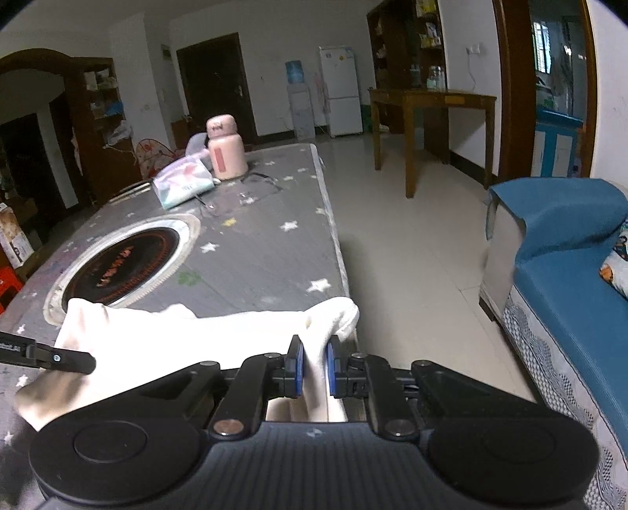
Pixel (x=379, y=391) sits 0.2 ft from the camera.
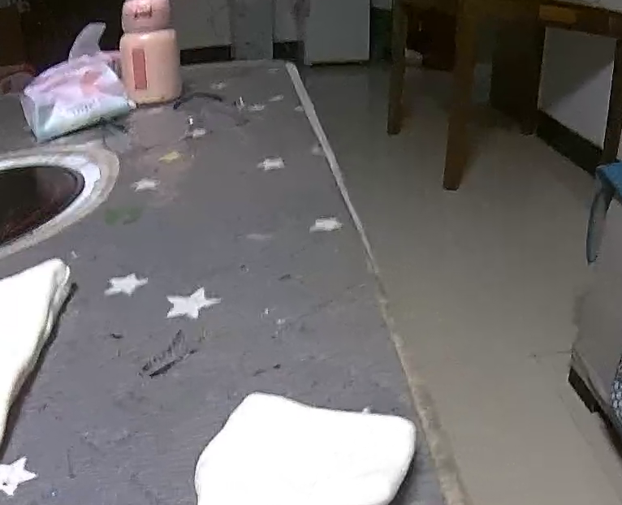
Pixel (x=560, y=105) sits 8.9 ft from the camera.
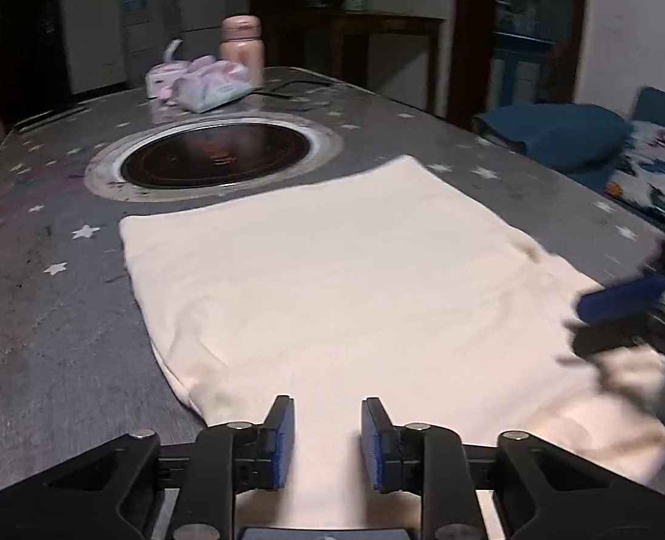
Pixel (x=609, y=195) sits 4.1 ft from the camera.
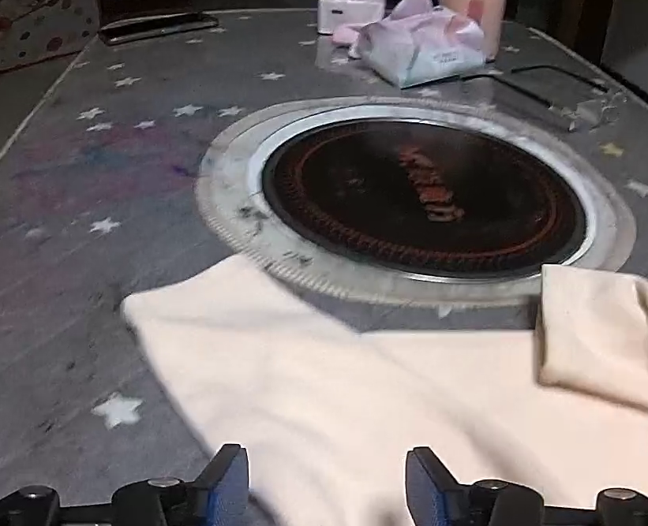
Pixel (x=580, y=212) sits 1.3 ft from the camera.
